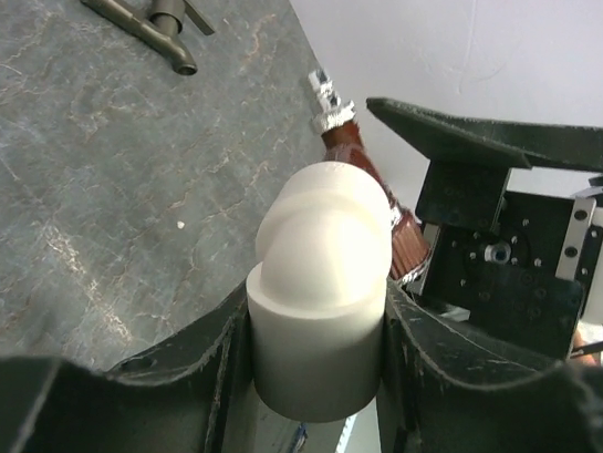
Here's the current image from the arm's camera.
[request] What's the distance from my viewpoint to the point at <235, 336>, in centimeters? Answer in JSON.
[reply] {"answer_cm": 9.2}
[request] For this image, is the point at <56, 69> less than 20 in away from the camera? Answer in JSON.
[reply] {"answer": true}
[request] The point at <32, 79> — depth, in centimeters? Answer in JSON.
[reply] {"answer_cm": 28.7}
